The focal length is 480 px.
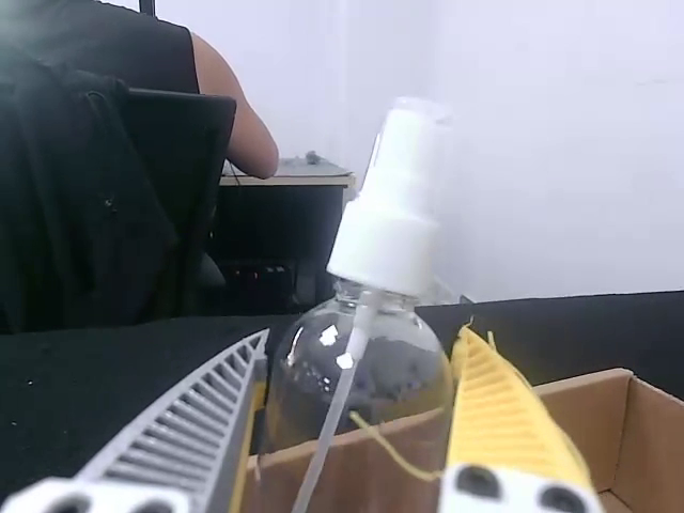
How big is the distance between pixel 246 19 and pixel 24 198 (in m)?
1.656

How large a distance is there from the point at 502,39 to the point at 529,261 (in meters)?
0.528

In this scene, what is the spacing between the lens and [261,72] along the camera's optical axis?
1.964m

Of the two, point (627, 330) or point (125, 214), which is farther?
point (125, 214)

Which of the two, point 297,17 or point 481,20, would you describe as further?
point 297,17

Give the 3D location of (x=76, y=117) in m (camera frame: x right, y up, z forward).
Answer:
(-0.251, 0.132, 0.483)

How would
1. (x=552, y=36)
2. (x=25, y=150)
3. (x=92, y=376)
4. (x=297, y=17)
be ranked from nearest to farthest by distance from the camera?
(x=92, y=376)
(x=25, y=150)
(x=552, y=36)
(x=297, y=17)

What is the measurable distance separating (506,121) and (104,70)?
90.1cm

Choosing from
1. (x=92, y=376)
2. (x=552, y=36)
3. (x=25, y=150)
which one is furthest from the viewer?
(x=552, y=36)

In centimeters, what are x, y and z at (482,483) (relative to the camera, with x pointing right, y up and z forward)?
(2.3, -3.5, 7.4)

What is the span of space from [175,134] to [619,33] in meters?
0.758

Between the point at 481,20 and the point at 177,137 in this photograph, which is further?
the point at 481,20

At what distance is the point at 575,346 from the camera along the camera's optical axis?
1.035 ft

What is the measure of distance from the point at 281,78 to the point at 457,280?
111.9cm

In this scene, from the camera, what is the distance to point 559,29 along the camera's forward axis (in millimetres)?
967

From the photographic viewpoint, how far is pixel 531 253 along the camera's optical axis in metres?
1.097

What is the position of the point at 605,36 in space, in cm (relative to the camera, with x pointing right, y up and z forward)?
(48.4, 37.6, 85.6)

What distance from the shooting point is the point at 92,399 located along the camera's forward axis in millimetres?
268

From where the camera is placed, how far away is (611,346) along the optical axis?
0.315 m

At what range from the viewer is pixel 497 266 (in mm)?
1237

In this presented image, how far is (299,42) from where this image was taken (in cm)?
197.2

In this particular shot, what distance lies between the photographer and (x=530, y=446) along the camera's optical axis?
3.34 inches

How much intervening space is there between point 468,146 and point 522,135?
23.8cm
